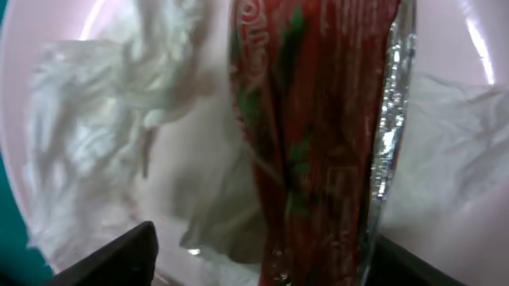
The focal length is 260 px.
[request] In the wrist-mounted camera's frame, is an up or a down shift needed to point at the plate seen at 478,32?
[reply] up
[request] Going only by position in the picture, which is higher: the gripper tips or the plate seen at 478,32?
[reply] the plate seen at 478,32
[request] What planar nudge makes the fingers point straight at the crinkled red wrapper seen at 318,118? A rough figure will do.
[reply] 2 centimetres to the right and 5 centimetres up
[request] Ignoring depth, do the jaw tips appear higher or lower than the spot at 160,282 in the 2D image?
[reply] higher
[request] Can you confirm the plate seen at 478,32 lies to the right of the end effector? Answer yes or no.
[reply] yes
